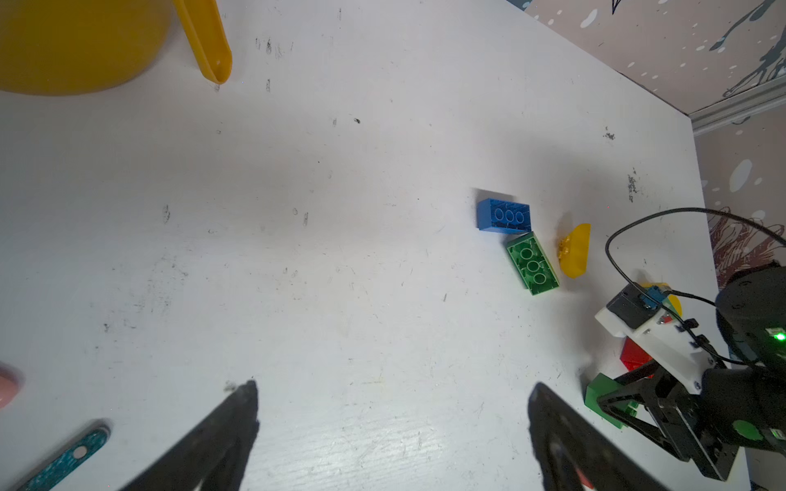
Between the yellow jug @ (75, 46) and the long green brick @ (525, 249), the one lying at greater depth is the long green brick.
End to end, the long green brick @ (525, 249) spans about seven centimetres.
Relative to the camera, the blue brick @ (503, 217) sits at a depth of thirty-one centimetres.
